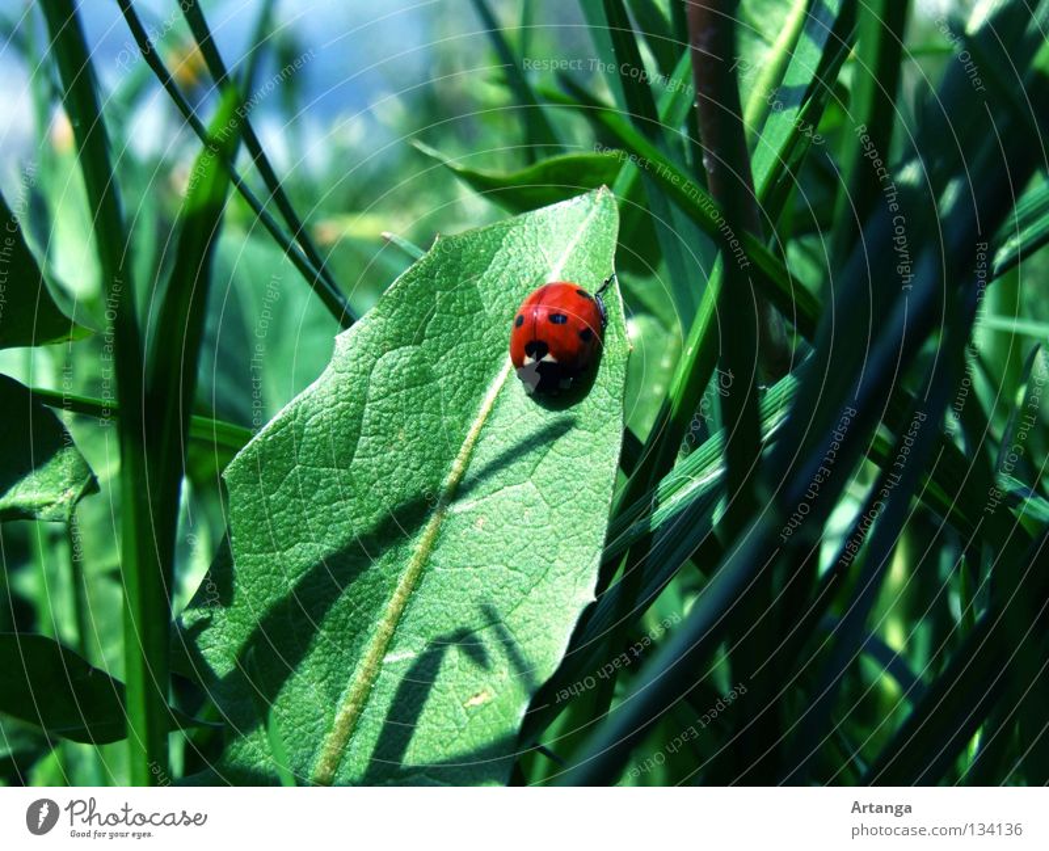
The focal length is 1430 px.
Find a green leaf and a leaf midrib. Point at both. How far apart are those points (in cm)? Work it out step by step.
Green leaf: at (418, 526), depth ≈ 8.8 cm
Leaf midrib: at (415, 569), depth ≈ 8.8 cm
Gap in the image plane ≈ 0.3 cm
Depth gap = 8.8 − 8.8 = 0.0 cm
Distance = √(gap in the image plane² + depth gap²) = √(0.3² + 0.0²) = 0.3 cm
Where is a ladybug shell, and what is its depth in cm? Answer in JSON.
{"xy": [556, 336], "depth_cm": 8.5}
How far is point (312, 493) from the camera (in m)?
0.089
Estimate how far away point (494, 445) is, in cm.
8.9
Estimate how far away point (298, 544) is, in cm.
9.0
